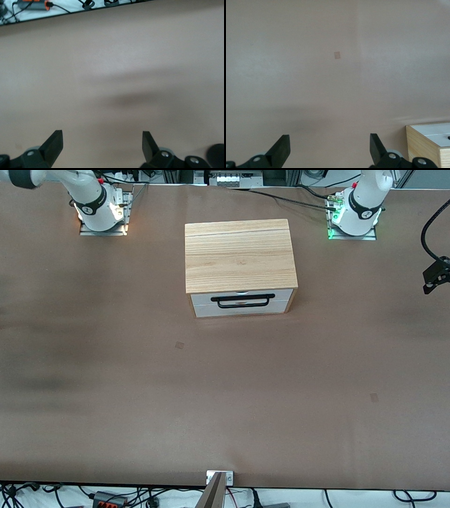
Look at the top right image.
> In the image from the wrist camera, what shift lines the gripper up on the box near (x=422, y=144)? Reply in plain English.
Needs 29.2 cm right and 16.0 cm down to point at the box near (x=422, y=144).
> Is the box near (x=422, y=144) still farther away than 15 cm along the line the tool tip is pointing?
Yep.
